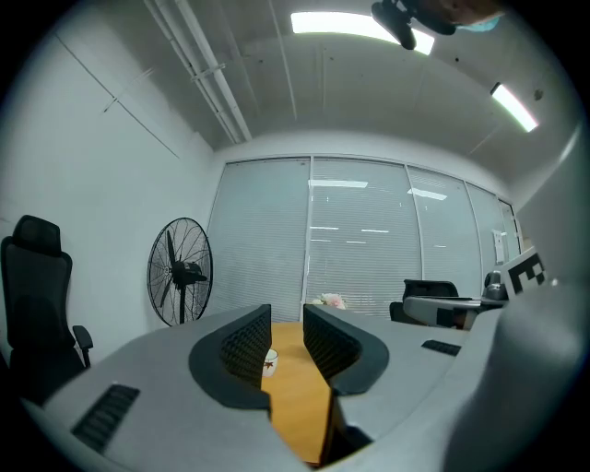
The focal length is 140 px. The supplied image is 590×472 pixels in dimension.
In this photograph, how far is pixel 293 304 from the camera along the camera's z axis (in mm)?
1145

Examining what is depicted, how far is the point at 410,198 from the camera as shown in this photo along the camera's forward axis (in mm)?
1212

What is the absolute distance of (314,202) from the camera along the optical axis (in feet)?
4.38

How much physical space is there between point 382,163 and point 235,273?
2001 mm

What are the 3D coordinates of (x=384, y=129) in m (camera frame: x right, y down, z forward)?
(1.274, -1.489, 1.445)

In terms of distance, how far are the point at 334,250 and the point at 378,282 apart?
0.50m

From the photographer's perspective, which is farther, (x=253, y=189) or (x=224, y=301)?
(x=253, y=189)

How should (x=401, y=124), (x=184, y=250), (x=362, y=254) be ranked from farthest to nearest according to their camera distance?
(x=401, y=124) → (x=362, y=254) → (x=184, y=250)

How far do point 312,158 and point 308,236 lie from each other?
36.03 inches

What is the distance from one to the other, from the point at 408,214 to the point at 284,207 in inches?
50.71

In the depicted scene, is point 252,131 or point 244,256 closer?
point 244,256

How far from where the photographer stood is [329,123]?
1.56 m

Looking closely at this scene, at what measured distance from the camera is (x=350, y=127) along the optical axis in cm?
150.5

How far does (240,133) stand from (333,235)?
181.7 centimetres

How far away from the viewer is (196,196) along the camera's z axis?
147.7cm

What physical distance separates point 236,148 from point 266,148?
0.47 m

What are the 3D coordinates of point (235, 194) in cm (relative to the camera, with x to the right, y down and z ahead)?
(-66.0, -48.4, 149.1)

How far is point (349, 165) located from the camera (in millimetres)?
1387

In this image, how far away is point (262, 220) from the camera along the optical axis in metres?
1.37

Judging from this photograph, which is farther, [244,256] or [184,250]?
[244,256]

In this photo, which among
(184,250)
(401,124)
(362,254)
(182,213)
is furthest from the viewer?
(401,124)

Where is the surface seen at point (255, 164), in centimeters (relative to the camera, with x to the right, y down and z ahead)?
(-45.5, -87.4, 155.4)

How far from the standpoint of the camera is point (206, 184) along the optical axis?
61.79 inches
